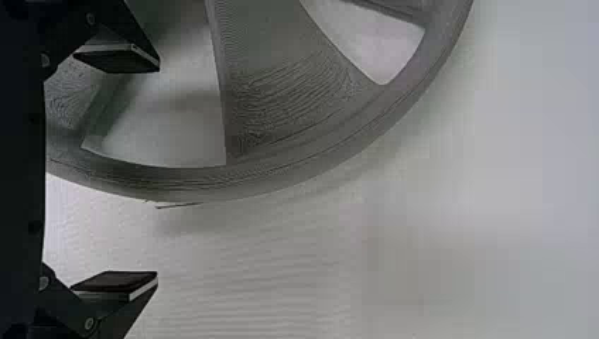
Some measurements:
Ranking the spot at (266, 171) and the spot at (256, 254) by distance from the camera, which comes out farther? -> The spot at (256, 254)
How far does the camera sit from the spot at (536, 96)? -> 19.6 cm
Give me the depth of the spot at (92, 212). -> 17.1 cm
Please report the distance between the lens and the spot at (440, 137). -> 19.0 cm
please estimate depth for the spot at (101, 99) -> 16.6 cm
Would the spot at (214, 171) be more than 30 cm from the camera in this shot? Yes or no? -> No
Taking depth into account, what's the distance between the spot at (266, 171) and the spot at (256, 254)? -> 6.1 cm
